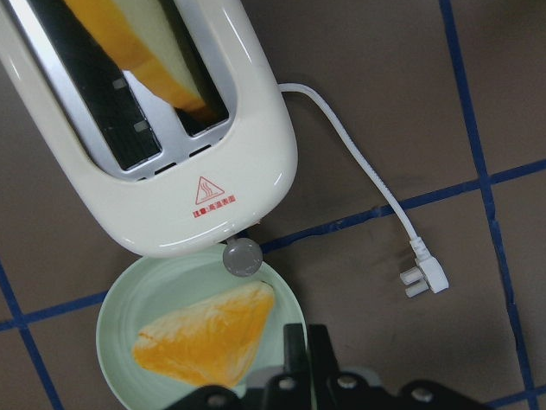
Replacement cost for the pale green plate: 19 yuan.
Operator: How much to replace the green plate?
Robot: 19 yuan
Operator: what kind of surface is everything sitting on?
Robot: Everything is on a brown tiled surface with dark blue lines between the tiles.
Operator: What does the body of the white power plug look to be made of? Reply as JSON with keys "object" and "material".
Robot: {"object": "power plug body", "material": "plastic"}
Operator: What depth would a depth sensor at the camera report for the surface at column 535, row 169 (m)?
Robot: 0.377 metres
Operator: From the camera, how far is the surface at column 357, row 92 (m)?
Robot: 0.365 metres
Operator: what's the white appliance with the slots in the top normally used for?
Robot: It's used for toasting slices of bread.
